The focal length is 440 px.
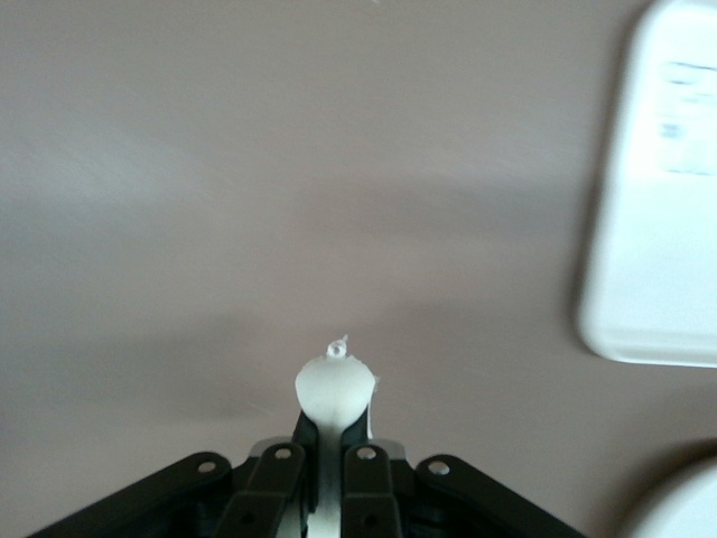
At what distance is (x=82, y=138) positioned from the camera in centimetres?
22.5

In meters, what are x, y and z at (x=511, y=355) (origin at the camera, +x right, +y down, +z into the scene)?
(0.096, 0.053, 0.279)

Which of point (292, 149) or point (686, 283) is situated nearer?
point (292, 149)

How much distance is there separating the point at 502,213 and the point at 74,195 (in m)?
0.240

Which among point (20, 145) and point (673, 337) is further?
point (673, 337)

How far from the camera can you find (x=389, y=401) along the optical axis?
27.3 cm

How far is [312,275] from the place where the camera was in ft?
0.829

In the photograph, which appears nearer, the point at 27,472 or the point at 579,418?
the point at 27,472

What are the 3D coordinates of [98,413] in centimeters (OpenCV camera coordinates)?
(-15.4, 8.1, 25.1)

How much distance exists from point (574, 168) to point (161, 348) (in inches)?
10.49

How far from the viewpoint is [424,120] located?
24.6 cm

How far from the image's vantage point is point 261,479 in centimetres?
10.4

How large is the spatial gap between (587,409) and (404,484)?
234 mm

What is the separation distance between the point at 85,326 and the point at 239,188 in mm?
116

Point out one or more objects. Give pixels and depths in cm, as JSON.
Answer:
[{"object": "bun", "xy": [333, 392], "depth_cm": 13.3}]

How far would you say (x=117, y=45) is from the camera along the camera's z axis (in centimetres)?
21.9

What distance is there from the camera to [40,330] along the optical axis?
23.8cm

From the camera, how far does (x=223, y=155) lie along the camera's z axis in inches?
9.25
